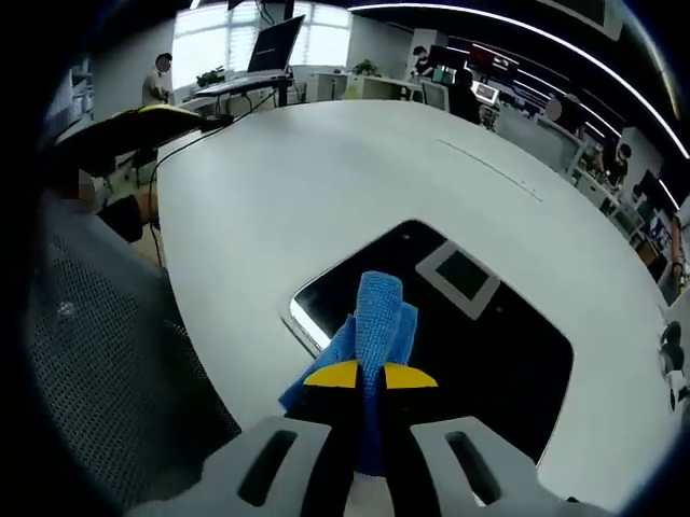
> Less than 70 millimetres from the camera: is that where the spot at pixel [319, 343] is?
No
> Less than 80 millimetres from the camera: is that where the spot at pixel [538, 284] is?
No
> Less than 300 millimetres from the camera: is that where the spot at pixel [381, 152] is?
No
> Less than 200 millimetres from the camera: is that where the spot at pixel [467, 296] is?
Yes
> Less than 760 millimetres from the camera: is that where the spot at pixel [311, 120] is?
Yes
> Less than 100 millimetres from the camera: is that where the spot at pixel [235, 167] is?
No
